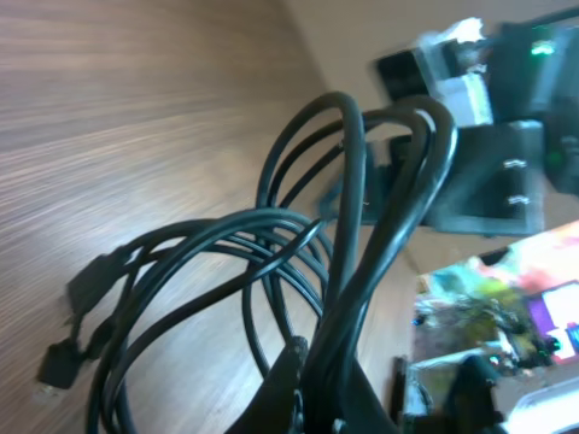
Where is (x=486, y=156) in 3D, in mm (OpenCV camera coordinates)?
(107, -33, 204)

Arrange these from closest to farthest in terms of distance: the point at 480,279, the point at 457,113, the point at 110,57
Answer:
the point at 457,113
the point at 110,57
the point at 480,279

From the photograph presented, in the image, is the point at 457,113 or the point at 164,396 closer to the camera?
the point at 457,113

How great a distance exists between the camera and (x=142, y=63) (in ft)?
1.290

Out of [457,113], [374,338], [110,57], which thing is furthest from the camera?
[374,338]

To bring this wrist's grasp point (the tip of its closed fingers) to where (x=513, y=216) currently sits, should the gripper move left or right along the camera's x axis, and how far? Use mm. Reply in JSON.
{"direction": "right", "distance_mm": 118}

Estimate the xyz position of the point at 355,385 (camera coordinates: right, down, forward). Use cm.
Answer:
(1.2, 3.0, 6.8)

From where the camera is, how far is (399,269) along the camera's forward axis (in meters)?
0.872

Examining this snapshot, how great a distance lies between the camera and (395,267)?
0.853 metres

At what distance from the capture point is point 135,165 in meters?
0.340

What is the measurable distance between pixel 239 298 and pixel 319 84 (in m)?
0.603

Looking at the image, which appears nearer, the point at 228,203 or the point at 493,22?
the point at 228,203

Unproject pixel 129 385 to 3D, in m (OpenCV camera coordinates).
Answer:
(-0.105, 0.111, 0.266)

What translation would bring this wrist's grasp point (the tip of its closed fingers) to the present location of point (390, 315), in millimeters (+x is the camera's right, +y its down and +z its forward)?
(181, 149, 619)

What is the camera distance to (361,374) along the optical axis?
72 millimetres

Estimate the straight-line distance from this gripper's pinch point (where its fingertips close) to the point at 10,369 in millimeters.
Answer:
201

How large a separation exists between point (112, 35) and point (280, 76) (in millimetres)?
353

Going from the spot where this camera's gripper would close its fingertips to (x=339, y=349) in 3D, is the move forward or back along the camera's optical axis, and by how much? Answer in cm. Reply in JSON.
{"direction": "back", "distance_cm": 1.9}

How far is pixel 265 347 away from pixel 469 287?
2474mm

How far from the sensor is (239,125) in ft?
1.657

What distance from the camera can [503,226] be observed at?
0.208 meters

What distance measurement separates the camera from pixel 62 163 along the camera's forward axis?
11.20 inches

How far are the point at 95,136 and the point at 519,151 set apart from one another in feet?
0.983

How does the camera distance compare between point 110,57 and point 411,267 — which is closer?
point 110,57

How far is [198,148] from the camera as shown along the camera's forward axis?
16.48 inches

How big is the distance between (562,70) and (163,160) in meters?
0.335

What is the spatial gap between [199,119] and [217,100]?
2.32 inches
